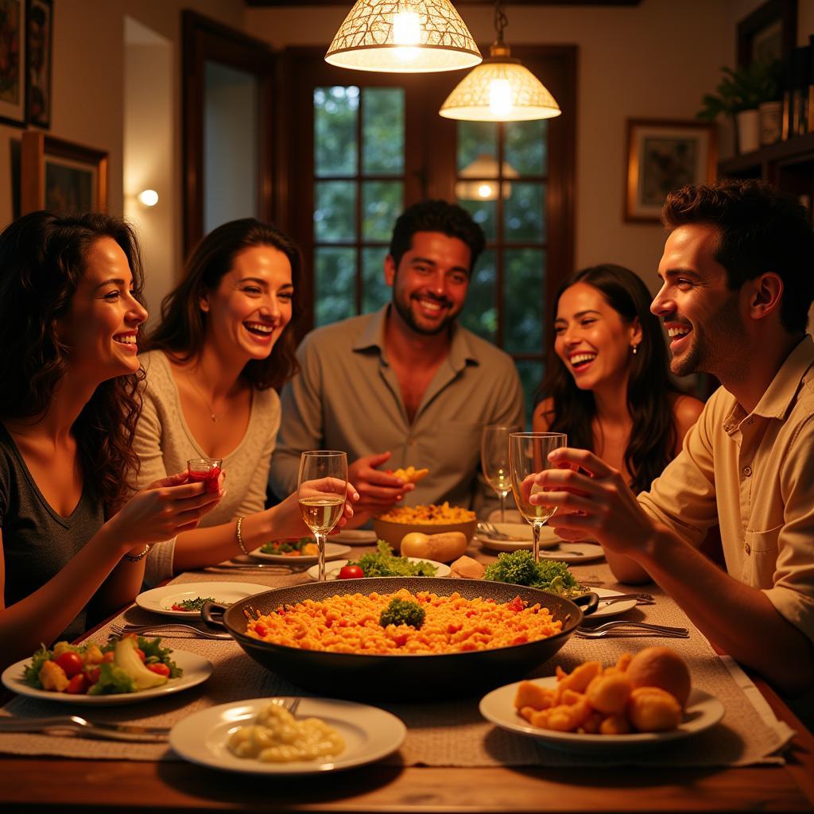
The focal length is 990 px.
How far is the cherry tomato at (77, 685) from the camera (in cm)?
122.9
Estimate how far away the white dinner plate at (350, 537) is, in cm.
242.6
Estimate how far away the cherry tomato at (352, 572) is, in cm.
180.7
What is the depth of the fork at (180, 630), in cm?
160.0
